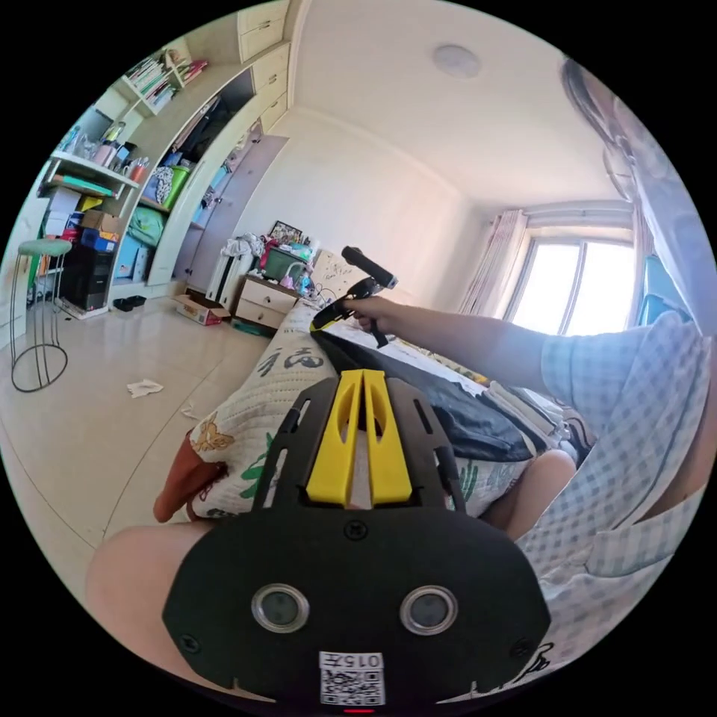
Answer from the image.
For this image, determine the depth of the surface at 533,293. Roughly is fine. 2.1m from the camera.
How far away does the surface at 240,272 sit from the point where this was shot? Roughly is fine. The depth is 1.8m.
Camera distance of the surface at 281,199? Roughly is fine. It's roughly 2.1m from the lens.
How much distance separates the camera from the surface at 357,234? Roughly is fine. Estimated at 2.5m.
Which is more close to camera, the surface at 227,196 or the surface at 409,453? Should be the surface at 409,453.
